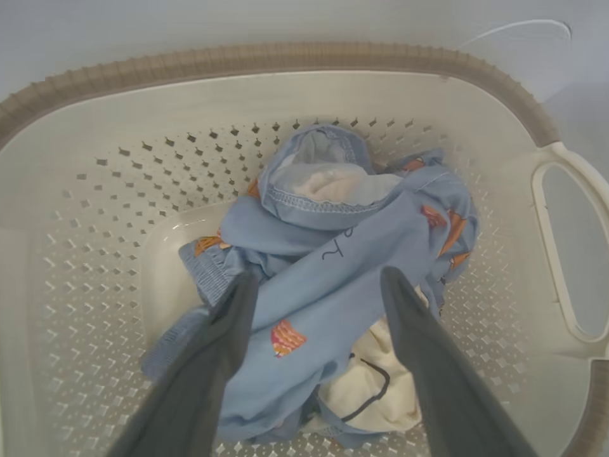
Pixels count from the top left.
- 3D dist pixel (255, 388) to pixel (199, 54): 6.8 in.
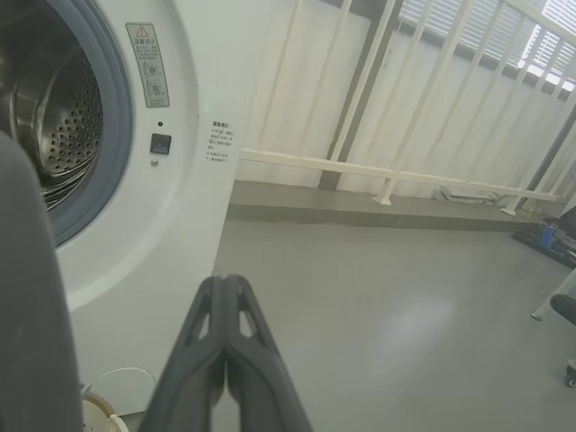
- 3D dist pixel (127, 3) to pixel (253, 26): 4.8 in.
